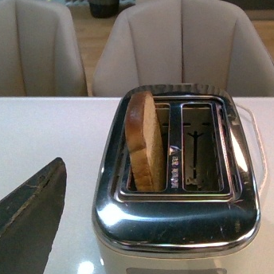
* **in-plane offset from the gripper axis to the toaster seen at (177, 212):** left by 0 centimeters, down by 15 centimeters
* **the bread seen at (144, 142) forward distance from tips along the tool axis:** 17 centimeters
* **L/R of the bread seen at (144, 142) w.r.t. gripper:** left
